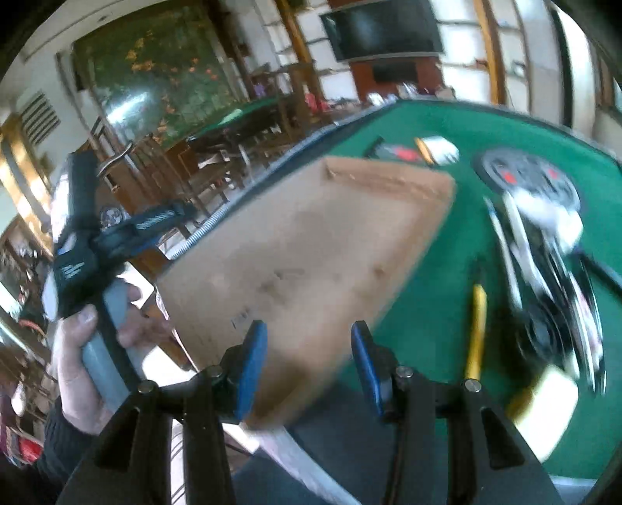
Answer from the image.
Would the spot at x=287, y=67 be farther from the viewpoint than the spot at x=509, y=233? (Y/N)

Y

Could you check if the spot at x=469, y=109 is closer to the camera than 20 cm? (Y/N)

N

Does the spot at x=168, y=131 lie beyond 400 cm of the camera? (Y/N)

N

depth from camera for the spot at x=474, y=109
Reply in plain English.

Roughly 46.5 cm from the viewpoint.

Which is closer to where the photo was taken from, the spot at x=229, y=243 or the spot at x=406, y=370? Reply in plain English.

The spot at x=406, y=370 is nearer the lens.

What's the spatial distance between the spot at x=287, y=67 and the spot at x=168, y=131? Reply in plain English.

Looks like 179.5 cm.

